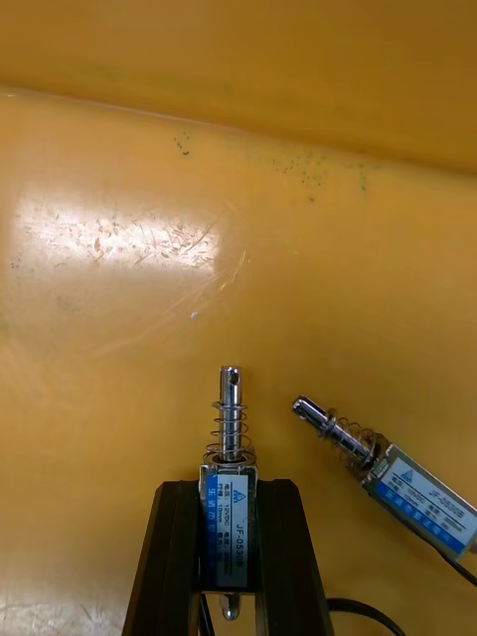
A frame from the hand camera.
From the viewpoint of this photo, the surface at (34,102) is 11.2 cm away.
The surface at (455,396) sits 10.9 cm from the camera.
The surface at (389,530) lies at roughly 10.8 cm from the camera.
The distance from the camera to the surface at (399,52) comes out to 7.6 cm.
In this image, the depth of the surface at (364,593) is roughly 10.8 cm.
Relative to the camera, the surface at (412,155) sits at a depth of 10.7 cm.
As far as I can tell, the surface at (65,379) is 11.0 cm from the camera.
